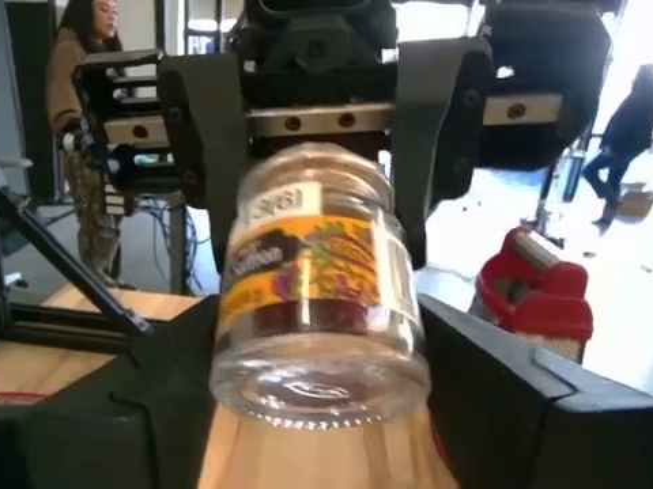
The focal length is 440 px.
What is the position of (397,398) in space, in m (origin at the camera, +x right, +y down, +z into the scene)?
(0.013, 0.030, 0.087)

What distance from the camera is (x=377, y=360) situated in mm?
76

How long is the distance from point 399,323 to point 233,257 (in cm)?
3.7

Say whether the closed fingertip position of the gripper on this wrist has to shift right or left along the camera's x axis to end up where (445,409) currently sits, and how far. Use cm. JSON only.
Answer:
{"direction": "right", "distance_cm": 2.4}

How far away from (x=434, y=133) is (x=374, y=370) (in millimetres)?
72

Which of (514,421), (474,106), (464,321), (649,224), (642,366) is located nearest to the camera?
(514,421)

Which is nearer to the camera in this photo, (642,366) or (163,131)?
(163,131)

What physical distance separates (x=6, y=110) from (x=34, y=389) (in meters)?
3.312

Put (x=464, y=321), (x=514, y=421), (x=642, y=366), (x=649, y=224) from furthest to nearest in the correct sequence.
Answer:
(x=649, y=224)
(x=642, y=366)
(x=464, y=321)
(x=514, y=421)

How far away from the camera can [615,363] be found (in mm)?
2368

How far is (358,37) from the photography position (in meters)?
0.161

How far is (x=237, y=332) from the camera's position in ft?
0.255

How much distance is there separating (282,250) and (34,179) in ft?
12.460

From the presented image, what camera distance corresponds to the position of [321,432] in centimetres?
50.0

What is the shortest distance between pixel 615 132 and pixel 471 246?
1586 millimetres

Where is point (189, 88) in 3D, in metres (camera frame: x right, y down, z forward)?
(-0.043, -0.049, 0.135)

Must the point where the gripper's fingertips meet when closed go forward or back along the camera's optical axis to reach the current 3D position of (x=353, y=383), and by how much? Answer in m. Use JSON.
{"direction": "back", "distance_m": 0.028}

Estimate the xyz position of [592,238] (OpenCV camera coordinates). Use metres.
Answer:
(2.246, -0.052, 3.957)

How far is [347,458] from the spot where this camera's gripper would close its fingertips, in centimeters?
41.6

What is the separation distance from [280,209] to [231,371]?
1.33 inches

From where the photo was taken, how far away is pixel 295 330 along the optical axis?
74 millimetres

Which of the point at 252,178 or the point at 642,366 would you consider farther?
the point at 642,366

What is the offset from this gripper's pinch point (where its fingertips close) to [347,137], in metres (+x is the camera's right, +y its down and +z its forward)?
(0.008, -0.058, 0.058)

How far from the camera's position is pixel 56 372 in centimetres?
53.4

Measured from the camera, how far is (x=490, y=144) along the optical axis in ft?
0.587

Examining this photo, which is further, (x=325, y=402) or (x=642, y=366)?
(x=642, y=366)

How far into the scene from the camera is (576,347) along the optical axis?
408 mm
